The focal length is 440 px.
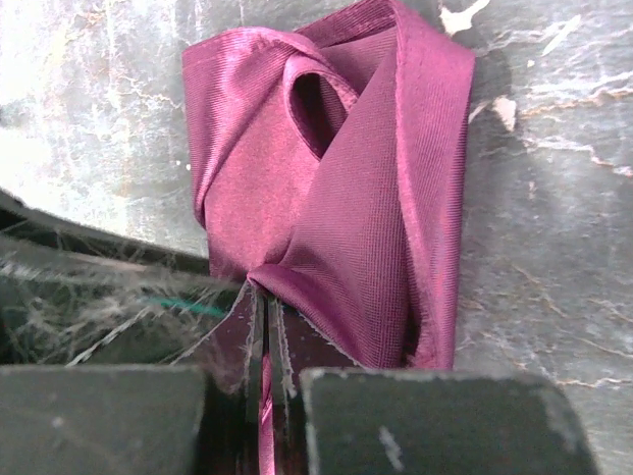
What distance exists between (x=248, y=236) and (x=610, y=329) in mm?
106

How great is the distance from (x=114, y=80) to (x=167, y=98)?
0.046 metres

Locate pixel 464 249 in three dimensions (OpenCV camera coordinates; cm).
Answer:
(3.8, 0.3, 11.8)

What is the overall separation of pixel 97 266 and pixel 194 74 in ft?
0.269

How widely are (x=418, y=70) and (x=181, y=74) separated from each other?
0.355 feet

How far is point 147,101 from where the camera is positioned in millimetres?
193

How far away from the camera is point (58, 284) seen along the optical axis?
0.113 metres

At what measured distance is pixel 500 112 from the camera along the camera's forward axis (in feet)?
0.349

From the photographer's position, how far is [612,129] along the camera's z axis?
0.095 meters

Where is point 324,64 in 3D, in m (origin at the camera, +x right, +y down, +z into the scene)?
(0.002, -0.049, 0.127)

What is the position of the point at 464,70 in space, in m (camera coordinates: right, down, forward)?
(0.034, -0.039, 0.107)

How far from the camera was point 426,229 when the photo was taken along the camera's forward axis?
11.0 cm

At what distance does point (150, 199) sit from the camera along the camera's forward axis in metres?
0.206

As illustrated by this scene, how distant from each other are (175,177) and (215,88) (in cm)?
5.3

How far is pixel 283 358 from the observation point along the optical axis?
0.081 metres

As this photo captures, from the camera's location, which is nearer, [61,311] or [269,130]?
[61,311]

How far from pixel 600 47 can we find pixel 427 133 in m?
0.036

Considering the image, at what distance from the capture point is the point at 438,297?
11.3 cm

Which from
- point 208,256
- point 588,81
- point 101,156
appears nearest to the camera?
point 588,81

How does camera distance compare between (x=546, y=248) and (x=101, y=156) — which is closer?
(x=546, y=248)

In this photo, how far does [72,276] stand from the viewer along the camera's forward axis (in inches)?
4.51

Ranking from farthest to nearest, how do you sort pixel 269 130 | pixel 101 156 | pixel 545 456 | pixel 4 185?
1. pixel 4 185
2. pixel 101 156
3. pixel 269 130
4. pixel 545 456

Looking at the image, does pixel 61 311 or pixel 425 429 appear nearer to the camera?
pixel 425 429
